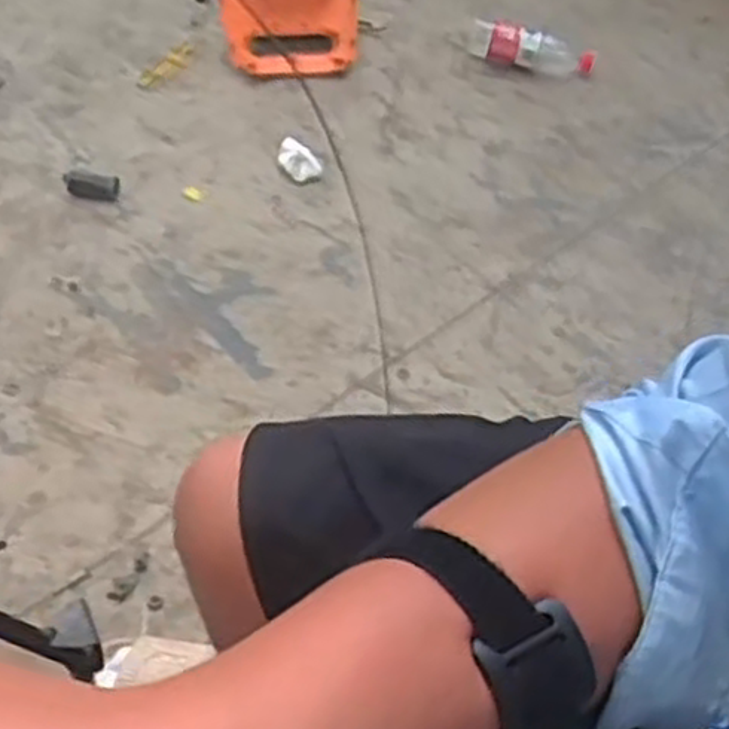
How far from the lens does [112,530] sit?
1192mm

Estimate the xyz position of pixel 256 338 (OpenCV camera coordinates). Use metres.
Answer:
(-0.147, -0.035, 1.393)

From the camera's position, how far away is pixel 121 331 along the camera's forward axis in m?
1.416

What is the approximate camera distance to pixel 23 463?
1.254m

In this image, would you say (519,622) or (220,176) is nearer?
(519,622)

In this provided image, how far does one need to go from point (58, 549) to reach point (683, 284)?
0.926 metres

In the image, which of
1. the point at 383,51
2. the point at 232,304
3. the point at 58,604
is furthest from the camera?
the point at 383,51

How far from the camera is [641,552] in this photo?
1.068 feet

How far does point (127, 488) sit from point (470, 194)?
73.6cm

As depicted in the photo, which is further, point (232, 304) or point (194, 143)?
point (194, 143)

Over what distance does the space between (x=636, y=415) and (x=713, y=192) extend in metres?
1.451

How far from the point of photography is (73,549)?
3.829 feet

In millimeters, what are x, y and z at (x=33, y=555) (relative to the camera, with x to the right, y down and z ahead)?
(-376, 218, 1159)

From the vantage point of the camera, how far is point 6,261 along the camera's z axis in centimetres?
145.7

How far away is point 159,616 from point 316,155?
82.8cm

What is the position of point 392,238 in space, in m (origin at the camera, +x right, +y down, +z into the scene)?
(0.041, -0.188, 1.529)

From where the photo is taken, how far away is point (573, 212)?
161.9cm

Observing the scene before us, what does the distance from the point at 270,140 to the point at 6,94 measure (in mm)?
465

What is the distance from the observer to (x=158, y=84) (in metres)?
1.745

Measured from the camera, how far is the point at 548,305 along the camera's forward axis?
146.9 centimetres

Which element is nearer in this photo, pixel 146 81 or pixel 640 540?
pixel 640 540

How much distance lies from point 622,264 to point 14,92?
41.35 inches

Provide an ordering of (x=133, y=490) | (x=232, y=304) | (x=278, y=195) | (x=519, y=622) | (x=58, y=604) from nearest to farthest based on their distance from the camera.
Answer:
(x=519, y=622)
(x=58, y=604)
(x=133, y=490)
(x=232, y=304)
(x=278, y=195)
